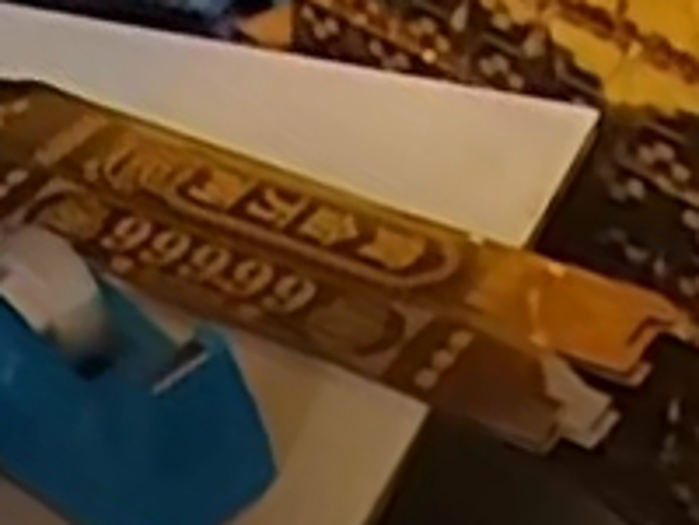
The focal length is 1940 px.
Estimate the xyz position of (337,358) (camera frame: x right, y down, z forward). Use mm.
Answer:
(-4, 31, 640)

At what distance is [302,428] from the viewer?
2.008 ft

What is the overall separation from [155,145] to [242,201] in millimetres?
48

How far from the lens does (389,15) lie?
2.763ft

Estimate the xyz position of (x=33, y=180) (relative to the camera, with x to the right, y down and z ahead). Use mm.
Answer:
(-119, -31, 725)

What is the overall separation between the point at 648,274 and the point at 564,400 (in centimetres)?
17.6

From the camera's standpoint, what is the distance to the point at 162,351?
1.937 ft

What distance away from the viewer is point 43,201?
71.1cm

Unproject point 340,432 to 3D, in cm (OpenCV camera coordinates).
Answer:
(-0.3, 5.2, 60.9)

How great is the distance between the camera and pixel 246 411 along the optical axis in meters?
0.568

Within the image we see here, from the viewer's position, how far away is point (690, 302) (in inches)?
30.28

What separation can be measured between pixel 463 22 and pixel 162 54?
125 millimetres

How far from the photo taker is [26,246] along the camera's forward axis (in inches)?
22.79

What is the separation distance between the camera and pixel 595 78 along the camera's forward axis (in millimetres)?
767

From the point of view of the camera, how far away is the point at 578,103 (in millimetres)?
767
